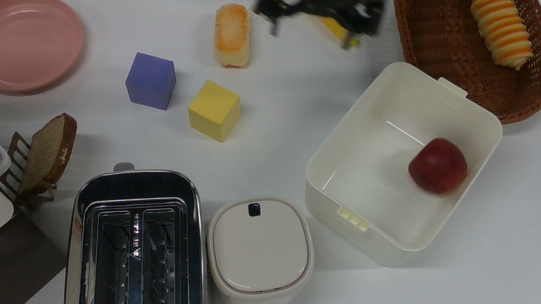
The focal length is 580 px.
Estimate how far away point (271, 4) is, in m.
0.689
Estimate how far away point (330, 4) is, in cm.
60.9
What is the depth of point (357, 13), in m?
0.689
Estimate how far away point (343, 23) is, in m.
0.671
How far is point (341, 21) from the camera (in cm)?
66.8
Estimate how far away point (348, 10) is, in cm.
65.5
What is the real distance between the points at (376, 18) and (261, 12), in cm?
13.5
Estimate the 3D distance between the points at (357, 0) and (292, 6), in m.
0.075
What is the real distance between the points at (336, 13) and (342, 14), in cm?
1.0
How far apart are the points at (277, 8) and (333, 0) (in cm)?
9.7
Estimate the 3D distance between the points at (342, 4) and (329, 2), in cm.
1.6
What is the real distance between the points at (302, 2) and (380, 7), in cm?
8.6
